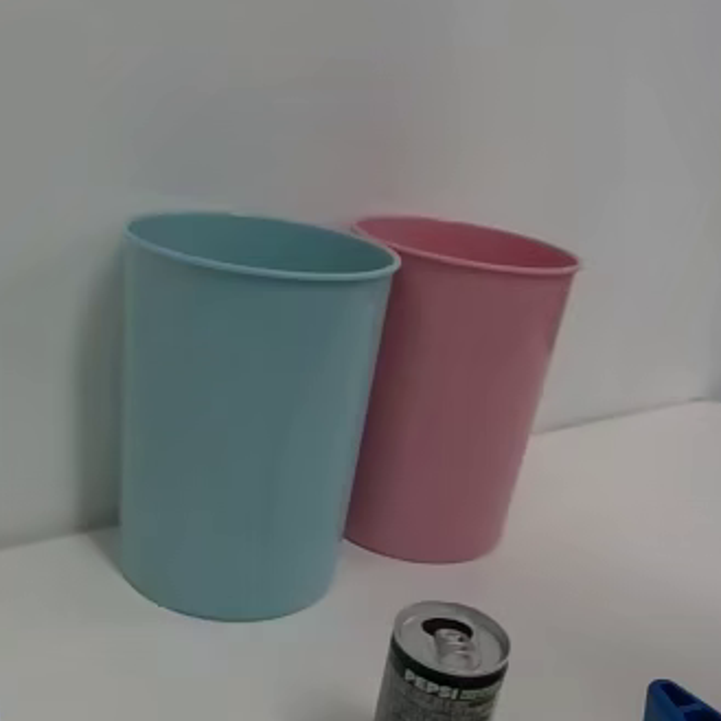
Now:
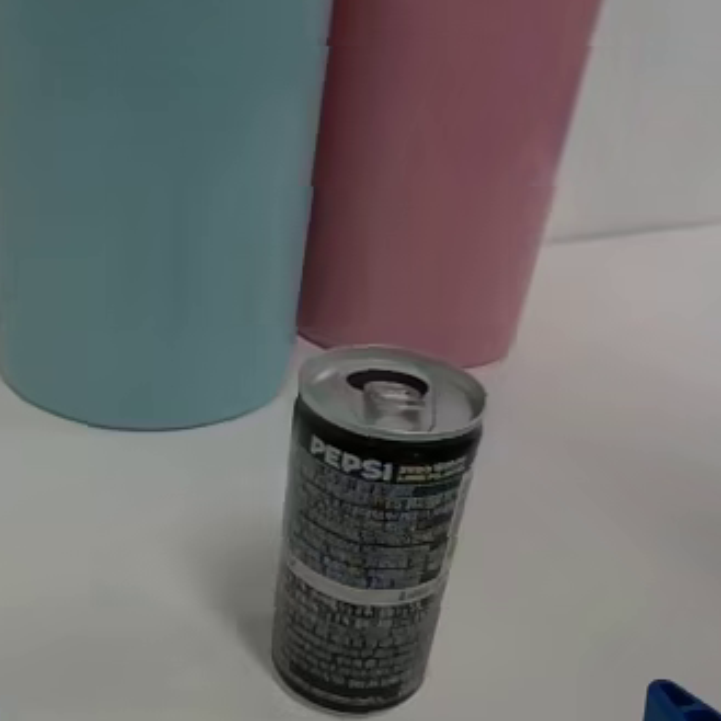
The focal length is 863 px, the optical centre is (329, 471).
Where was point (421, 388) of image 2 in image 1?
[468, 632]
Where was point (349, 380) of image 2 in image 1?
[424, 626]
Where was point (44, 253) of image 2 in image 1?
[177, 499]
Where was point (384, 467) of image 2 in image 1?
[452, 691]
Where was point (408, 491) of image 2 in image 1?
[466, 705]
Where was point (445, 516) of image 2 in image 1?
[486, 716]
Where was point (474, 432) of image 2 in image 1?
[504, 667]
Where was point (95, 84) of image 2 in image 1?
[229, 397]
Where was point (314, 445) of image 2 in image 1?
[407, 675]
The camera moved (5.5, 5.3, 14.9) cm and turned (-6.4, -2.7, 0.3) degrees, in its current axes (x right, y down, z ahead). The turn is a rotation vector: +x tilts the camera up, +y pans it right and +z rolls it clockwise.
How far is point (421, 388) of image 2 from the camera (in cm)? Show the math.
Match in image 1: (468, 632)
Lens distortion: small
Corrected for the turn = (468, 632) rotated by (6.4, 2.7, -0.3) degrees = (508, 534)
Parallax in y = 534 − 388 = 146 px
Pixels from centre = 534 − 471 = 63 px
Depth = (focal length × move down − pixels from centre × move ahead) ÷ parallax = (863 × 5.3 − 63 × 14.9) ÷ 146 = (4573.9 − 938.7) ÷ 146 = 3635.2 ÷ 146 = 24.9 cm
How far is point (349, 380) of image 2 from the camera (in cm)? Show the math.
Match in image 1: (424, 626)
Lens distortion: small
Corrected for the turn = (424, 626) rotated by (6.4, 2.7, -0.3) degrees = (464, 528)
Parallax in y = 528 − 380 = 148 px
Pixels from centre = 528 − 471 = 57 px
Depth = (focal length × move down − pixels from centre × move ahead) ÷ parallax = (863 × 5.3 − 57 × 14.9) ÷ 148 = (4573.9 − 849.3) ÷ 148 = 3724.6 ÷ 148 = 25.2 cm
